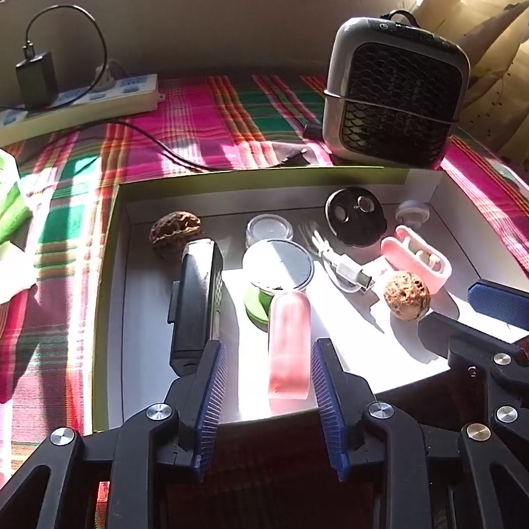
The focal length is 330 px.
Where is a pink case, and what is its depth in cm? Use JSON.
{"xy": [290, 307], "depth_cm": 13.9}
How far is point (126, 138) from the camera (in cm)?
28.6
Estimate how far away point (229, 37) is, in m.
0.43
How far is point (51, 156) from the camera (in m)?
0.27
